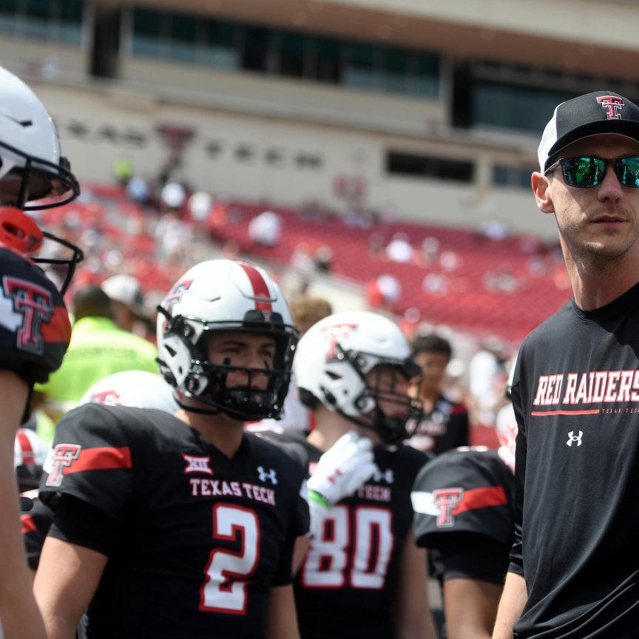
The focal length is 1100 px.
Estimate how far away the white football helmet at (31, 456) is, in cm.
396.5
